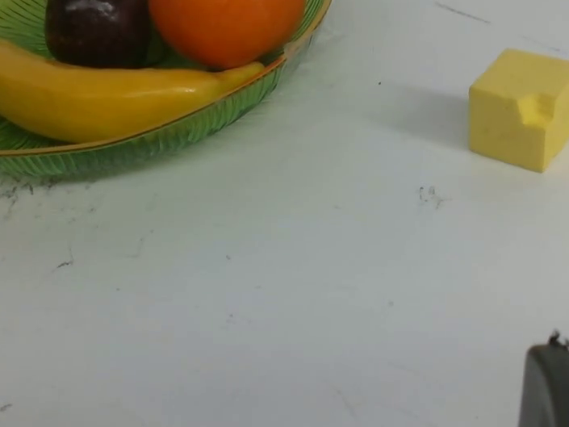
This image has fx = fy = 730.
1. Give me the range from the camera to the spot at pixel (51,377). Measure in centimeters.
Close to 28.0 cm.
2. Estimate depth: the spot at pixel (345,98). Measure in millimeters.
Approximately 375 mm.
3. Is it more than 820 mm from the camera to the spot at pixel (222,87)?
no
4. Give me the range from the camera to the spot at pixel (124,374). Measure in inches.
10.8 in or so.
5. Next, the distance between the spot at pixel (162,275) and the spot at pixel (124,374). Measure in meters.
About 0.048 m.
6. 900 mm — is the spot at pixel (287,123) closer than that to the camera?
yes
